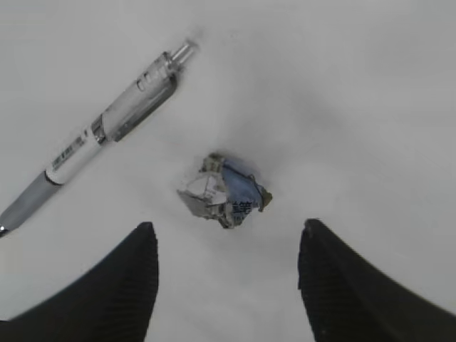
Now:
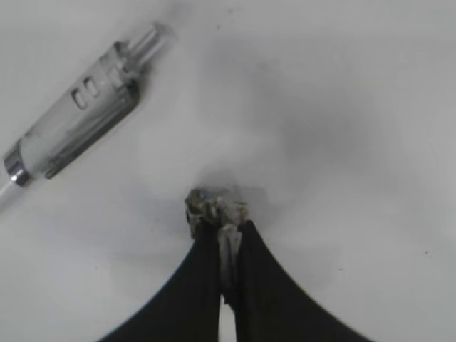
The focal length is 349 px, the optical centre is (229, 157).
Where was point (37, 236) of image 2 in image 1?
[104, 187]
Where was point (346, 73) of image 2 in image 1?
[310, 69]
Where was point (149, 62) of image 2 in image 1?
[182, 64]
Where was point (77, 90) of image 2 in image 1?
[140, 80]
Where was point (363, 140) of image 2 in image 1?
[326, 115]
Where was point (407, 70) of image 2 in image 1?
[350, 66]
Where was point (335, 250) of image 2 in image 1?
[314, 202]
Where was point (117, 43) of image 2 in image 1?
[164, 52]
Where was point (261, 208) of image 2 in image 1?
[258, 167]
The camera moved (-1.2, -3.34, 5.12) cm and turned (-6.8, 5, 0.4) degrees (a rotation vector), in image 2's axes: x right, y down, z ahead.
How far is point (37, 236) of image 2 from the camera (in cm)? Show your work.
Same point in image 1: (104, 187)
Lens distortion: small
Corrected for the turn = (104, 187) rotated by (6.8, -5, -0.4) degrees = (69, 147)
Shift in y = 147 - 236 = -89 px
Pixels from centre = 147 - 157 = -10 px
Depth = (focal length · move down - pixels from centre · move ahead) / shift = (349 · (-3.34) - (-10) · 5.12) / (-89) = (-1165.66 - (-51.2)) / (-89) = -1114.46 / (-89) = 12.5 cm
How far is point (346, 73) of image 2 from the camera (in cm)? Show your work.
Same point in image 1: (310, 69)
Lens distortion: small
Corrected for the turn = (310, 69) rotated by (6.8, -5, -0.4) degrees = (280, 25)
Shift in x = 280 - 346 = -66 px
Pixels from centre = 280 - 229 = 51 px
Depth = (focal length · move right - pixels from centre · move ahead) / shift = (349 · (-1.2) - 51 · 5.12) / (-66) = (-418.8 - 261.12) / (-66) = -679.92 / (-66) = 10.3 cm
